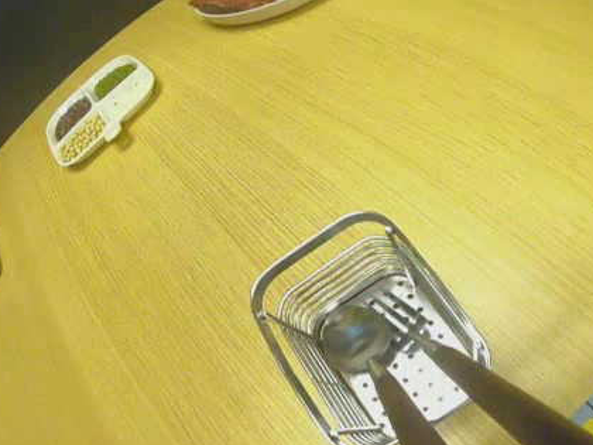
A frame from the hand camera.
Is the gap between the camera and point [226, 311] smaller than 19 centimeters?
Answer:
no
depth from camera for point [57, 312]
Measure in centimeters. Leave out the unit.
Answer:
41.0
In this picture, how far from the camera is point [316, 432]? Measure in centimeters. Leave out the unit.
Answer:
25.6
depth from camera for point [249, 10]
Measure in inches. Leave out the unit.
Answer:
19.4
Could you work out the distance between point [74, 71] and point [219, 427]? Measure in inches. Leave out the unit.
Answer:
27.4
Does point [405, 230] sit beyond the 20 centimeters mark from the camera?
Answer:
yes
